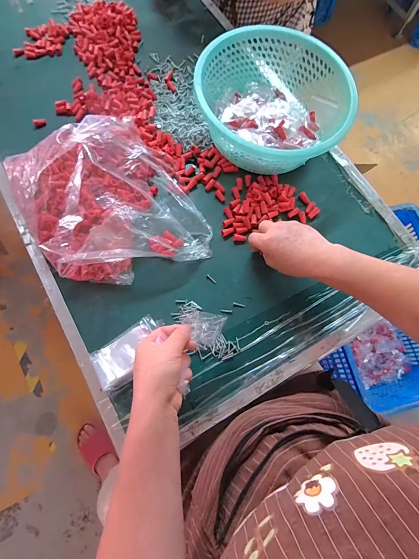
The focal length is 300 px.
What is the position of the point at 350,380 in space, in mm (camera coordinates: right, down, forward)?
(439, 313, 930)

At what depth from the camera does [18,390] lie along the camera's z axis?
1141mm

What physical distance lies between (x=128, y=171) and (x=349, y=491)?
20.40 inches

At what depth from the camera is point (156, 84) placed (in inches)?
24.88

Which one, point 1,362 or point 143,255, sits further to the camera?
point 1,362

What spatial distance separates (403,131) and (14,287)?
6.658 feet

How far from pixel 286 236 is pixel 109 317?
31.0 centimetres

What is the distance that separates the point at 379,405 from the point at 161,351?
2.881 feet

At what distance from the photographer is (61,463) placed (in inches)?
42.95

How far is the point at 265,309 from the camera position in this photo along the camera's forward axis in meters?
0.50

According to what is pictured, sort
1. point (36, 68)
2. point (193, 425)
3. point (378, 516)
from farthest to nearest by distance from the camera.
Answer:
1. point (36, 68)
2. point (193, 425)
3. point (378, 516)

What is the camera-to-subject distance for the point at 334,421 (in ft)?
1.19

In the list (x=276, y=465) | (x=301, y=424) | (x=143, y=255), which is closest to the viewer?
(x=276, y=465)

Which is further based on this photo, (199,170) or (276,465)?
(199,170)

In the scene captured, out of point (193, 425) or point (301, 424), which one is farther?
point (193, 425)

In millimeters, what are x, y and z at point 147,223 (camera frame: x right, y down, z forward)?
(-101, -91, 486)

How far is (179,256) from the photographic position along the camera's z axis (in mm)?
520

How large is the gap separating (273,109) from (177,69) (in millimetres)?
255

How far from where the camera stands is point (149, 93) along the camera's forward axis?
0.61 meters

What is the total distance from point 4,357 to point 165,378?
1147mm

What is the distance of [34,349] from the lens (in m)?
1.19

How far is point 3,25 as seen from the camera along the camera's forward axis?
26.76 inches

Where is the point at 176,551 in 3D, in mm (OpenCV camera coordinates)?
(-32, 263, 289)
